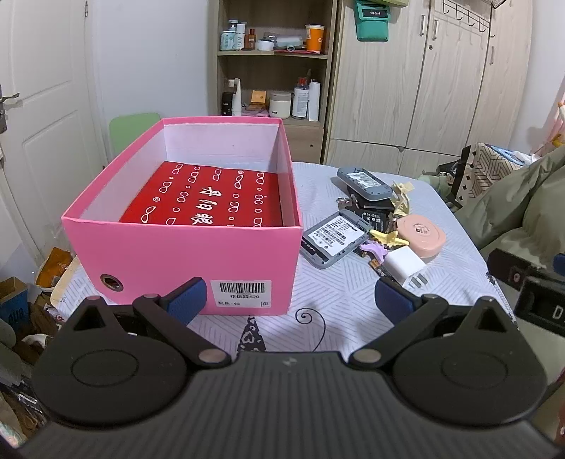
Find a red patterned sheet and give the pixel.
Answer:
(208, 201)

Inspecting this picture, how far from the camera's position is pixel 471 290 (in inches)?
10.70

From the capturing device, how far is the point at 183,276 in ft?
0.641

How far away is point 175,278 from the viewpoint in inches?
7.72

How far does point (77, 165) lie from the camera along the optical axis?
1.111 meters

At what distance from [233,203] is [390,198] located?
0.817ft

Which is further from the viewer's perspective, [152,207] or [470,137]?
[470,137]

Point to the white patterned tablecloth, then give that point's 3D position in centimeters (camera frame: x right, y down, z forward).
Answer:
[346, 293], at (6.4, 8.0, 26.9)

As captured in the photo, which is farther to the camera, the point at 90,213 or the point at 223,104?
the point at 223,104

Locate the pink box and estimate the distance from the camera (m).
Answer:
[184, 258], 0.183 m

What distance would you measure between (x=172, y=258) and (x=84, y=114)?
1539 millimetres

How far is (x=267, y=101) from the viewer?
3.890 feet

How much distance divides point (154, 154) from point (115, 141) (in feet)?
4.496

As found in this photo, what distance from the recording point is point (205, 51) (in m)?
1.153

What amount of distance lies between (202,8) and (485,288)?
155.9 centimetres

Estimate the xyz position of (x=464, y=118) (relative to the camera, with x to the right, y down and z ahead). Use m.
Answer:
(0.874, -0.488, 1.019)

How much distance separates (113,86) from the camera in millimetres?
1188

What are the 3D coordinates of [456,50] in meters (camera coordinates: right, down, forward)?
(0.766, -0.755, 0.822)

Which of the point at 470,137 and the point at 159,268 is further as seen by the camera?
the point at 470,137

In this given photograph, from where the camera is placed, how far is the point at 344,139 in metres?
1.107
